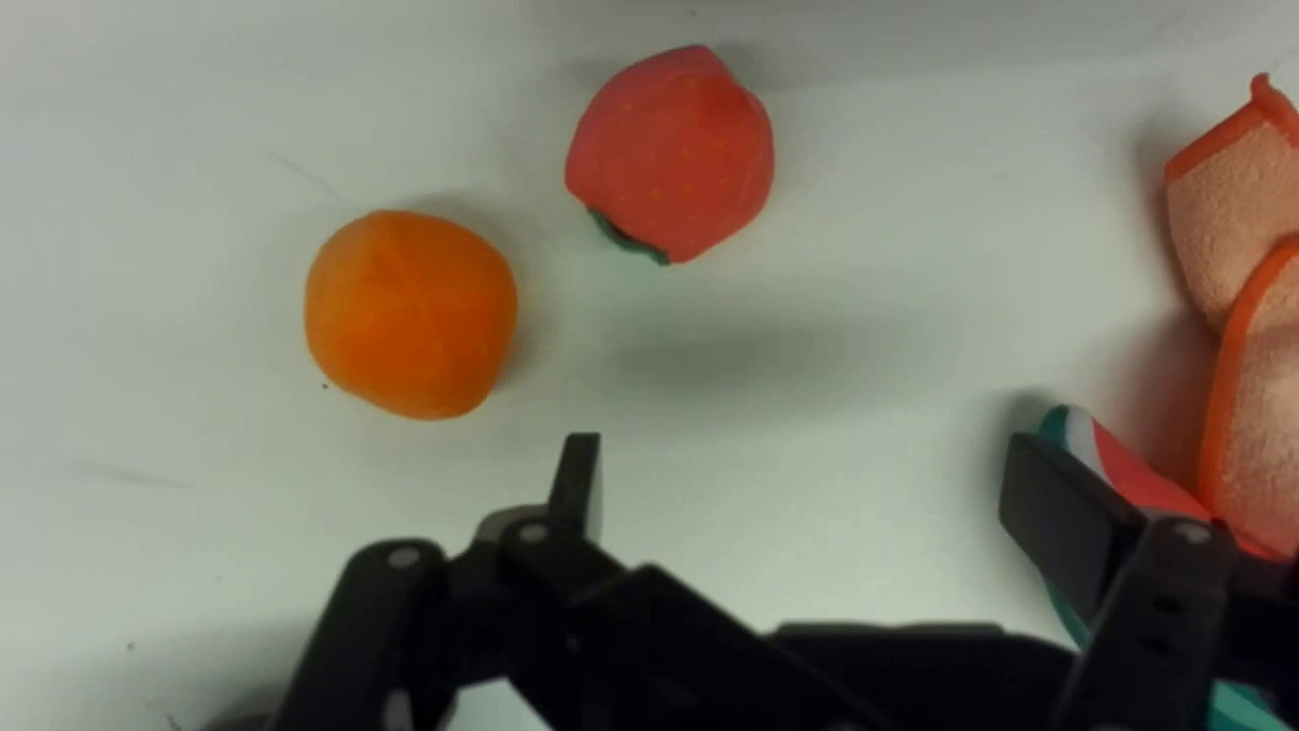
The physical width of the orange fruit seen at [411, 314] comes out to 2 in.
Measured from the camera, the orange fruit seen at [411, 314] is 7 in away.
